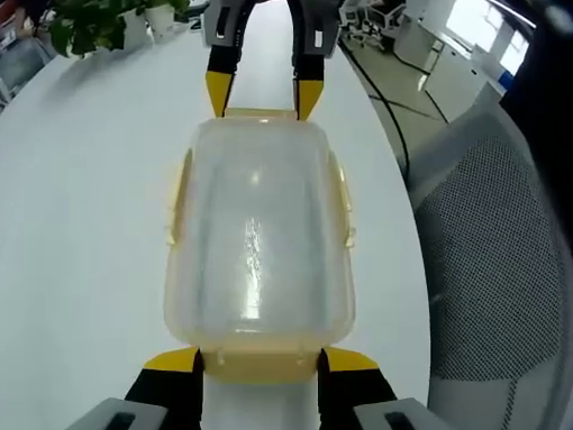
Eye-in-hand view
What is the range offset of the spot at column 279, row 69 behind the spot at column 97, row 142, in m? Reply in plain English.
About 0.130 m.
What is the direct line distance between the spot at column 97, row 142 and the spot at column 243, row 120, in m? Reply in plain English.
Just about 0.248 m.
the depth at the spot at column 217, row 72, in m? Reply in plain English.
It's 0.158 m away.
